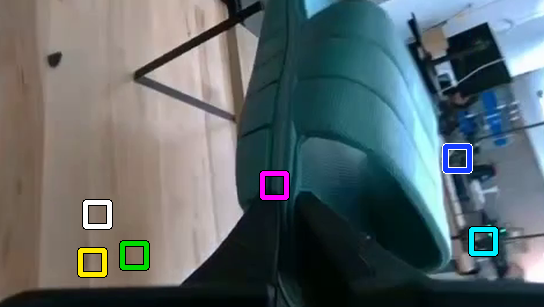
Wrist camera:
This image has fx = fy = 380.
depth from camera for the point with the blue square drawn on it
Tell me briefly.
3.197 m from the camera.

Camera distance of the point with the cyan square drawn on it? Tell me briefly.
That's 3.054 m.

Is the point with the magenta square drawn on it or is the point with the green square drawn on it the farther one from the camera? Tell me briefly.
The point with the green square drawn on it is farther.

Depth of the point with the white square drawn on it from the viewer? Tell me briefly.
Roughly 0.344 m from the viewpoint.

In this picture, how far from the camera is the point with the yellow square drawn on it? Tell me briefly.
It's about 0.326 m away.

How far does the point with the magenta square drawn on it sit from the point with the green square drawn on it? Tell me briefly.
They're about 0.312 m apart.

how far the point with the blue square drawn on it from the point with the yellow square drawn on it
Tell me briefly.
Roughly 3.340 m in a straight line.

